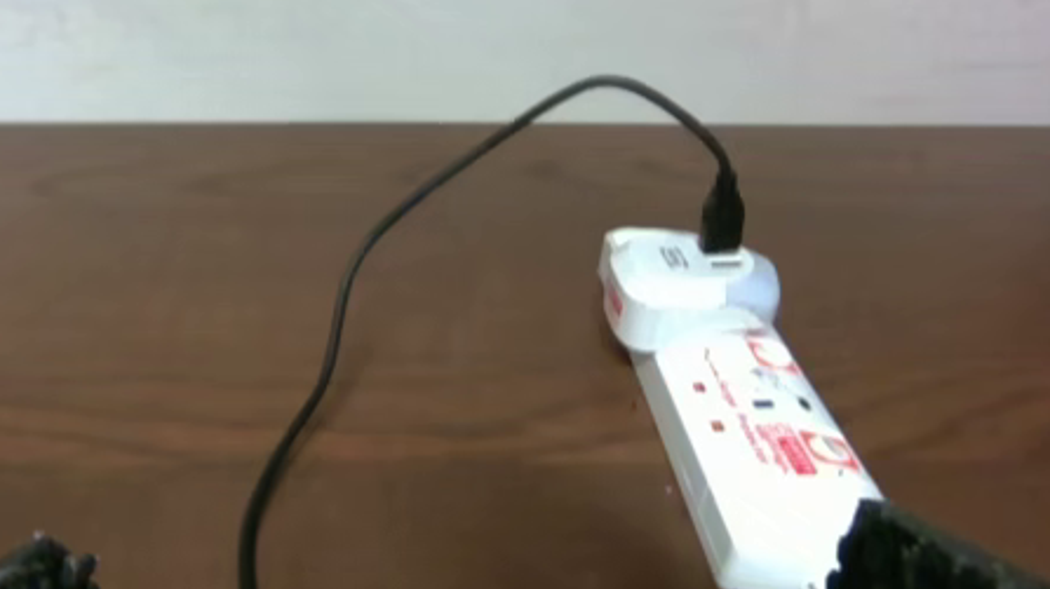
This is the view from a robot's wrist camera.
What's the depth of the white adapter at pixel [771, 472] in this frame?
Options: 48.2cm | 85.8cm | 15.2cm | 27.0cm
27.0cm
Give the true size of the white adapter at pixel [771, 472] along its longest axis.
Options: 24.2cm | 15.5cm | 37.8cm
15.5cm
